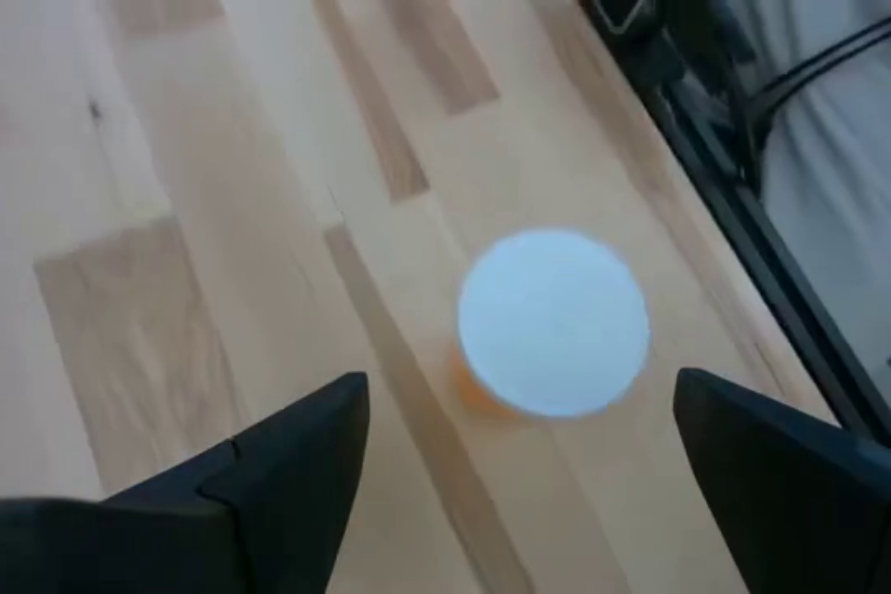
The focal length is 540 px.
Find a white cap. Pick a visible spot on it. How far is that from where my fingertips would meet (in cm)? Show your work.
Where the fingertips would meet: pixel (523, 395), depth ≈ 11.0 cm
White cap: pixel (551, 306), depth ≈ 12.5 cm
Ahead = object depth - fingertip depth = 12.5 - 11.0 = 1.5 cm
Right of the fingertips ≈ 0.8 cm
Down from the fingertips ≈ -1.8 cm
Distance = √(ahead² + right² + down²) = √(1.5² + 0.8² + (-1.8)²) = 2.5 cm
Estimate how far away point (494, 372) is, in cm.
12.0
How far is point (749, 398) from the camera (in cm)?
8.9
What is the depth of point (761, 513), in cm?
8.0
